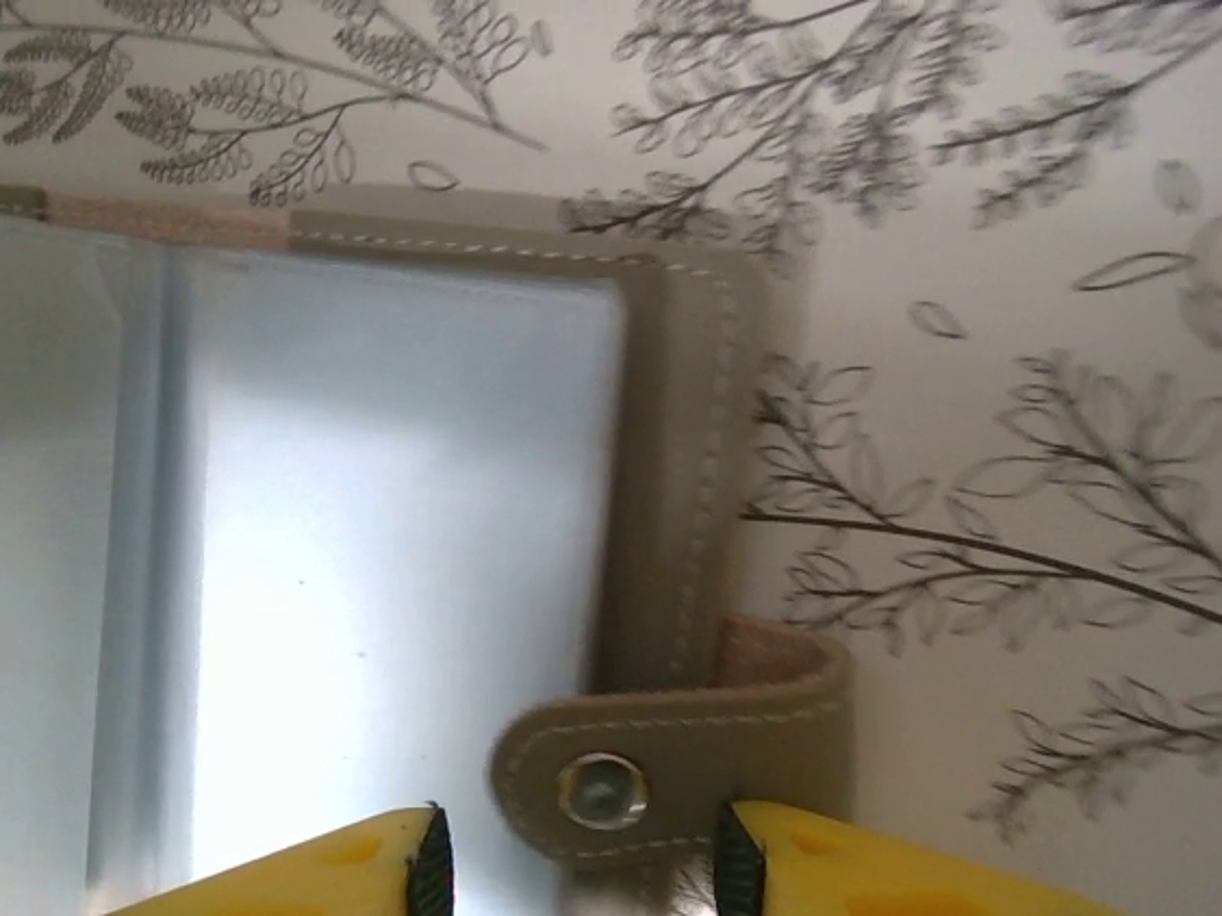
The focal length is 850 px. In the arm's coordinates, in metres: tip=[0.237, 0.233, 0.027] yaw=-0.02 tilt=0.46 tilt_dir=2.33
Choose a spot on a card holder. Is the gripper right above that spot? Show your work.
Card holder: pixel (398, 500)
Spot straight below the gripper: (585, 843)
Gap right in the picture: about -0.025 m
Gap up in the picture: about 0.037 m
Picture right, in the arm's axes = (cos(yaw), sin(yaw)) = (cos(-0.02), sin(-0.02)) = (1.000, -0.020)
Picture up, in the arm's axes = (-sin(yaw), cos(yaw)) = (0.020, 1.000)
Move = gap right * picture right + gap up * picture up = -0.025 * (1.000, -0.020) + 0.037 * (0.020, 1.000) = (-0.024, 0.037) m
New position = tip + move = (0.237, 0.233) + (-0.024, 0.037) = (0.213, 0.270) m
Distance to move = sqrt((-0.024)^2 + 0.037^2) = 0.044 m
Lined up (within 0.02 m)? 0.044 >= 0.02, so no
